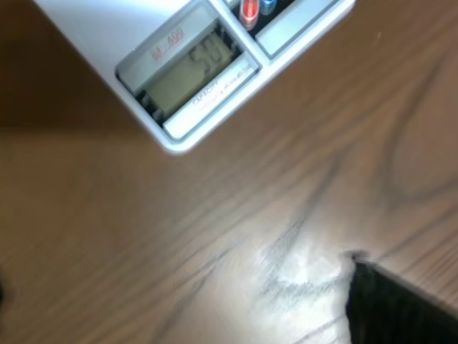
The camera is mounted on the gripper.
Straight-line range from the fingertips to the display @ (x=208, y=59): 15.2 cm.
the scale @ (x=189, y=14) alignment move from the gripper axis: Right: 0.8 cm and up: 4.6 cm.
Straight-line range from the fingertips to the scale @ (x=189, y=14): 16.3 cm.
